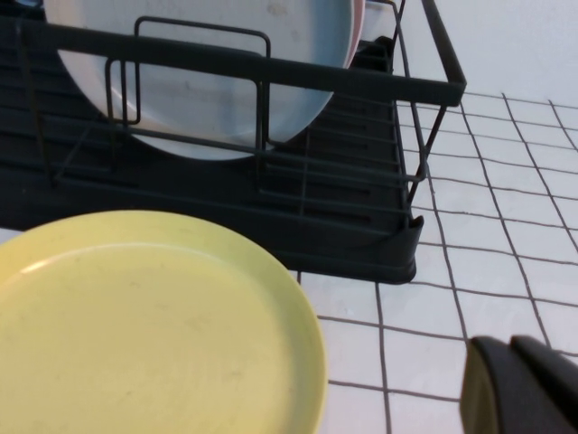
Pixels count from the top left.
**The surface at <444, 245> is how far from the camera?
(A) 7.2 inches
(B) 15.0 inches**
(B) 15.0 inches

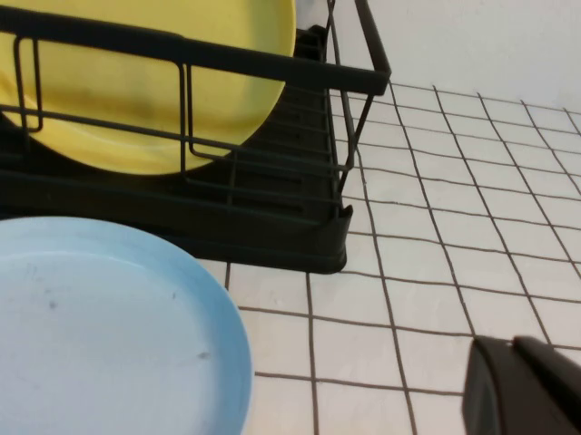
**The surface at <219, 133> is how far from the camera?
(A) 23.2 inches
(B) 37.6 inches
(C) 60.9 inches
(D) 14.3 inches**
(D) 14.3 inches

